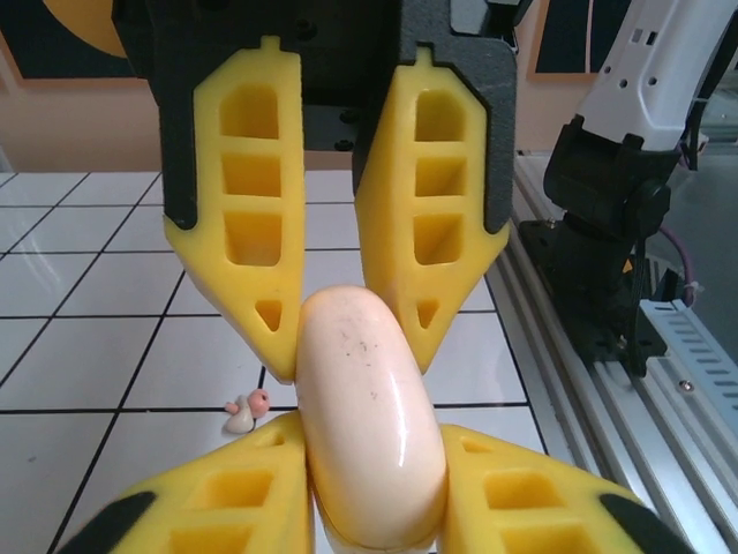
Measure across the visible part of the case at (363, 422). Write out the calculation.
Real span ≈ 2.2 cm
Edges: (305, 433), (432, 410)
Span in the image = √((432 − 305)² + (433 − 410)²) = 129 px
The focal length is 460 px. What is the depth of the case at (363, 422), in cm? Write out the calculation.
Distance from the camera = focal length × real span / span in the image = 460 × 2.2 / 129 = 7.8 cm
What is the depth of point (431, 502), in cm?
6.8
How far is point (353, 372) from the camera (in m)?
0.076
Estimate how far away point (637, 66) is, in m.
0.307
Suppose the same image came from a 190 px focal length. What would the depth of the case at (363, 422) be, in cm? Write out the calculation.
Distance from the camera = focal length × real span / span in the image = 190 × 2.2 / 129 = 3.2 cm
